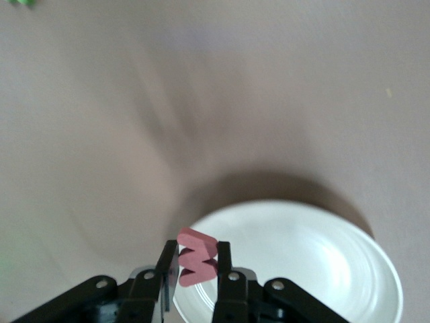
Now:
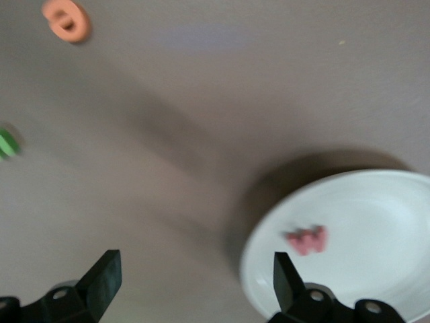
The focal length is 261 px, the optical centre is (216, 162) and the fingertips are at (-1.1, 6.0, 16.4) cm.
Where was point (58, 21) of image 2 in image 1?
out of view
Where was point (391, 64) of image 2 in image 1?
[418, 138]
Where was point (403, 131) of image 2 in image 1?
[389, 205]
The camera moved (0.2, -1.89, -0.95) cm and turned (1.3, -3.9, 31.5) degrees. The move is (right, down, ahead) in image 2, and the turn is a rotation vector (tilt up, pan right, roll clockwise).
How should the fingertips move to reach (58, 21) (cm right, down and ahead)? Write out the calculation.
Same point in image 1: out of view, so can't triangulate
Estimated depth ≈ 17.5 cm
Right of the camera ≈ -10.8 cm
Down from the camera ≈ -9.6 cm
From the fingertips = (right, down, depth) - fingertips = (-10.8, -9.6, 17.5) - (-1.1, 6.0, 16.4) = (-9.7, -15.6, 1.1) cm
Would closing now pinch that exact spot? no
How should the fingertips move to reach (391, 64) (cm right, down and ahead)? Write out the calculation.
Same point in image 1: (418, 138)
Lens distortion: small
Corrected for the turn = (418, 138) rotated by (-1.3, 3.9, -31.5) degrees = (402, 31)
Shift in y = 31 - 64 = -33 px
Pixels from centre = 31 - 162 = -131 px
Depth = (focal length * move down - pixels from centre * move ahead) / shift = (261 * (-1.89) - (-131) * (-0.95)) / (-33) = (-493.29 - 124.45) / (-33) = -617.74 / (-33) = 18.7 cm
Right of the camera ≈ 12.7 cm
Down from the camera ≈ -7.1 cm
From the fingertips = (right, down, depth) - fingertips = (12.7, -7.1, 18.7) - (-1.1, 6.0, 16.4) = (13.8, -13.1, 2.3) cm
Would closing now pinch that exact spot? no
